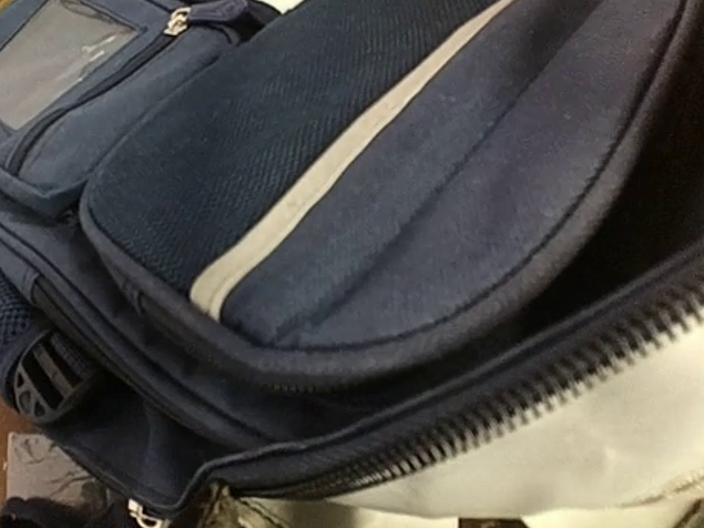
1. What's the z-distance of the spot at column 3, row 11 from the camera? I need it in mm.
About 229 millimetres.
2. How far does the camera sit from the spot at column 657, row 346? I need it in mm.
About 55 millimetres.
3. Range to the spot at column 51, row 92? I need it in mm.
About 194 millimetres.
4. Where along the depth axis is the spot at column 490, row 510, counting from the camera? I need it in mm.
About 73 millimetres.
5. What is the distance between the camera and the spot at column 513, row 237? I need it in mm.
About 78 millimetres.
